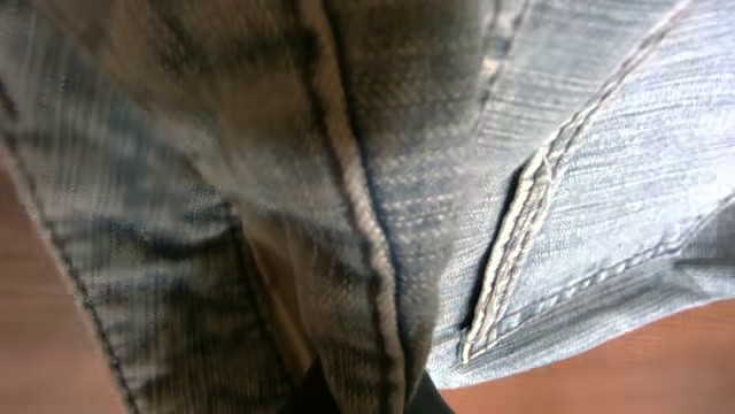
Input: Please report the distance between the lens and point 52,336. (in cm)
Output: 11.5cm.
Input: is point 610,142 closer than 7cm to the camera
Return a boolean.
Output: False
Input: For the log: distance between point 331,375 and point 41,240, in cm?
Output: 8.8cm.
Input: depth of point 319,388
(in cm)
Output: 6.1cm.
